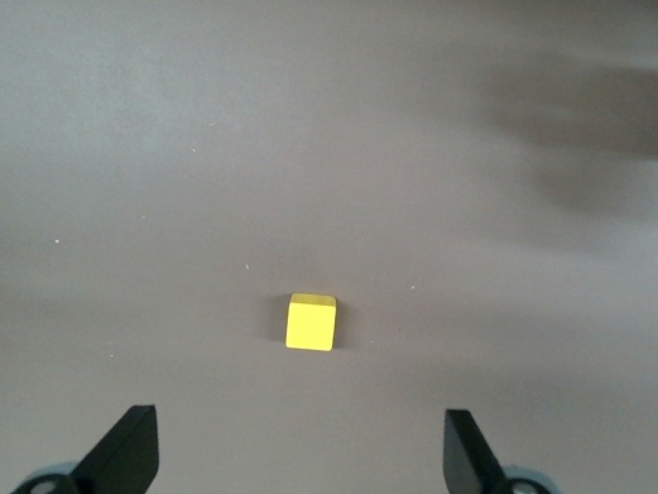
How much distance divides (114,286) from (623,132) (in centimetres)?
60.4

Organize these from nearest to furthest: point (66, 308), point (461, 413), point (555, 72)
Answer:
point (461, 413) < point (555, 72) < point (66, 308)

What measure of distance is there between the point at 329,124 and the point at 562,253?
303mm

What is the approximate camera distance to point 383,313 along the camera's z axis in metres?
0.568

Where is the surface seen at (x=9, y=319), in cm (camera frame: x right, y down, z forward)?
(-37.7, 8.5, 57.9)

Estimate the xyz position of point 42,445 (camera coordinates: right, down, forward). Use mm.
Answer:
(-350, 242, 600)

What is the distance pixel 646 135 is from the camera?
0.533 meters

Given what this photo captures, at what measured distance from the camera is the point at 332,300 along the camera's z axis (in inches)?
21.67

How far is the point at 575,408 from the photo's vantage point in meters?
0.577

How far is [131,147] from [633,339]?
0.619 m

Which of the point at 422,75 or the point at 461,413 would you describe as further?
the point at 422,75

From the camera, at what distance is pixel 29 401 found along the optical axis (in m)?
0.592

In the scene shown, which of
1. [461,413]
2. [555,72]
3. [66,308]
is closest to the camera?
[461,413]

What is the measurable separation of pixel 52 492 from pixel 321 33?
0.512 meters

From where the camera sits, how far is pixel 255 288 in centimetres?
56.7

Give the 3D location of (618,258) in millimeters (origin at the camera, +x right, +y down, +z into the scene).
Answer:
(332, 13, 552)

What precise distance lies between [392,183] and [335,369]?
0.743 ft

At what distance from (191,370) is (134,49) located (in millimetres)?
370

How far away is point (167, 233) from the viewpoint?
56.1cm

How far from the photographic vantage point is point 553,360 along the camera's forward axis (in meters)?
0.570

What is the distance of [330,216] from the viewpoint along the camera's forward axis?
55.4 centimetres

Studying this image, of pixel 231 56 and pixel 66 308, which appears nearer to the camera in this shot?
pixel 231 56

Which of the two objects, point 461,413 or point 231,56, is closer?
point 461,413
